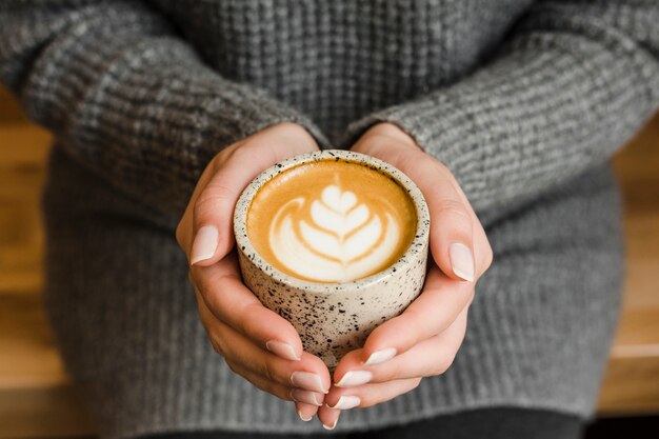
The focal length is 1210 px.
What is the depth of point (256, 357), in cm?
54.3
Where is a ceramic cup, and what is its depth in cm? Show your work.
Location: (335, 301)
Edge pixels: (234, 227), (404, 307)
Span in pixels = sqrt((404 - 234)^2 + (307 - 227)^2) = 188 px
True span: about 8.0 cm
Distance = focal length * true span / span in pixels = 1210 * 8.0 / 188 = 51.5 cm
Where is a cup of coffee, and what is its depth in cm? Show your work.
Location: (333, 246)
Edge pixels: (303, 154), (364, 339)
Span in pixels = sqrt((364 - 303)^2 + (339 - 154)^2) = 195 px
True span: about 8.6 cm
Distance = focal length * true span / span in pixels = 1210 * 8.6 / 195 = 53.4 cm
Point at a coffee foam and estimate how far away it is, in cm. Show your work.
Location: (332, 221)
Edge pixels: (247, 223), (414, 219)
Span in pixels = sqrt((414 - 247)^2 + (223 - 219)^2) = 167 px
True span: about 7.5 cm
Distance = focal length * true span / span in pixels = 1210 * 7.5 / 167 = 54.3 cm
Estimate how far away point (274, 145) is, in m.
0.59
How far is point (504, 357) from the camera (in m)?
0.70
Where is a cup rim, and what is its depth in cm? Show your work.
Location: (326, 286)
Edge pixels: (234, 223), (430, 221)
Span in pixels = sqrt((430 - 234)^2 + (223 - 221)^2) = 196 px
True span: about 8.5 cm
Distance = focal length * true span / span in pixels = 1210 * 8.5 / 196 = 52.5 cm
